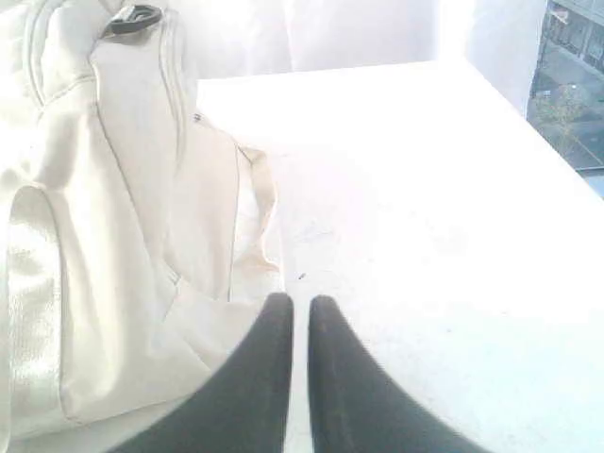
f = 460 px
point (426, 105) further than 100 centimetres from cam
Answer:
No.
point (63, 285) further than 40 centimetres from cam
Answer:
No.
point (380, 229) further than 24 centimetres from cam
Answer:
Yes.
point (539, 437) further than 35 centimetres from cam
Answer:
No.
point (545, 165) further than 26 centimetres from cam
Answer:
Yes.
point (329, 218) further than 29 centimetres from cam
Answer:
Yes.
